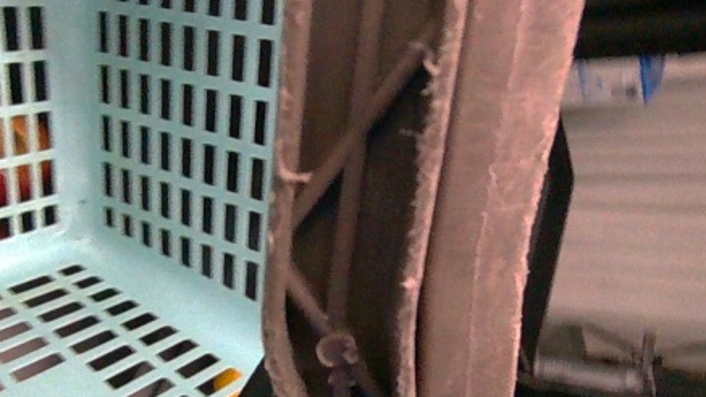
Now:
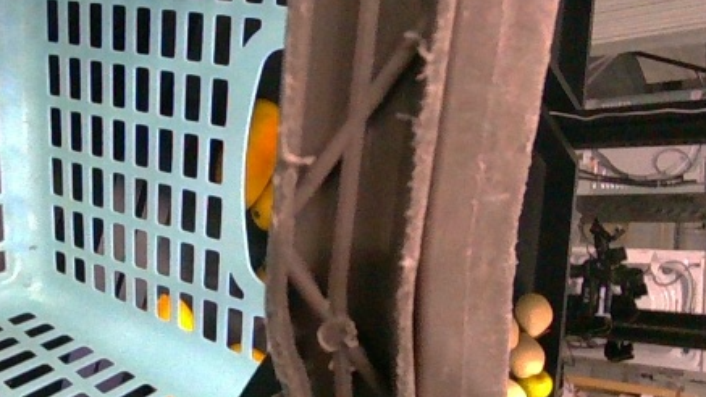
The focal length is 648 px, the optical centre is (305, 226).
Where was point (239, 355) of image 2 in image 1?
out of view
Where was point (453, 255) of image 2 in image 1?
moved
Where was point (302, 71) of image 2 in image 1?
moved
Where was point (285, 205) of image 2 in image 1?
moved
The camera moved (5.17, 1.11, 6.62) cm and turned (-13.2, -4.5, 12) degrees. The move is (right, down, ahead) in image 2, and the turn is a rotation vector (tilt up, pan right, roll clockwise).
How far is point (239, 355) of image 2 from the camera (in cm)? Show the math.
Same point in image 1: out of view, so can't triangulate
Depth ~ 32.0 cm
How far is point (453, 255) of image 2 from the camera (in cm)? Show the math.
Same point in image 1: it moved, so can't triangulate
Depth ~ 7.3 cm
